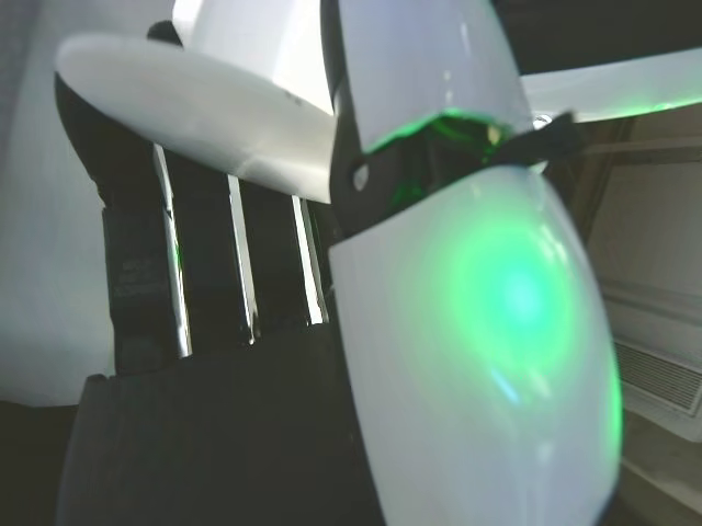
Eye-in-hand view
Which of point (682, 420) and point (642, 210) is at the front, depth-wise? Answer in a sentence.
Point (682, 420) is closer to the camera.
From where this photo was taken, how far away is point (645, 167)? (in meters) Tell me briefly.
1.35 m from the camera.
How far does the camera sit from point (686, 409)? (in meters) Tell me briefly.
About 1.17 m.
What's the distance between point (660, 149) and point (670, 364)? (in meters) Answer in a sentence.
I'd say 0.82 m.
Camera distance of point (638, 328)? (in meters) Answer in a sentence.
That's 1.34 m.
